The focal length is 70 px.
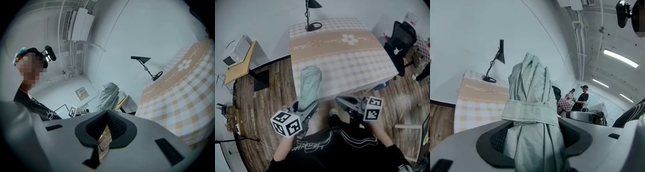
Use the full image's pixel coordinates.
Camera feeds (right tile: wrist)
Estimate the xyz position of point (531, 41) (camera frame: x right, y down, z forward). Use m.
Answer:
(-0.113, -0.908, 1.206)

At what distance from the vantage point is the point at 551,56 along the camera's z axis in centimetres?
184.2

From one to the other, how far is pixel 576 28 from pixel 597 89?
15.503 feet

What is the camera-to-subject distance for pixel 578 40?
174.0 centimetres

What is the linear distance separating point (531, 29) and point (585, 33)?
6.226 feet

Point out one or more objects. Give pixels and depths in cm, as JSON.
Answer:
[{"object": "umbrella", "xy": [531, 117], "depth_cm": 8.4}]

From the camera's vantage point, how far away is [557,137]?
2.86 inches

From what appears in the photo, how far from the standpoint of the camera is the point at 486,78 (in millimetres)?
673

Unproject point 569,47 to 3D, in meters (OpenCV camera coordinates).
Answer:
(1.343, -1.576, 2.389)

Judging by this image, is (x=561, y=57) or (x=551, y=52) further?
(x=561, y=57)

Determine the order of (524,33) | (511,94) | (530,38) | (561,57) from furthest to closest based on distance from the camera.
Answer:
(561,57) → (530,38) → (524,33) → (511,94)

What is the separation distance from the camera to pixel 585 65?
360.0 centimetres

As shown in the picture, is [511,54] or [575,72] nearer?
[511,54]

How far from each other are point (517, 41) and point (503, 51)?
1.640ft

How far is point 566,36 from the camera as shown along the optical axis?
1931mm

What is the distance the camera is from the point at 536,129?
0.078 meters

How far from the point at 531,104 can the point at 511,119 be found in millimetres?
36

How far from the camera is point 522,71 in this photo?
11.0 centimetres
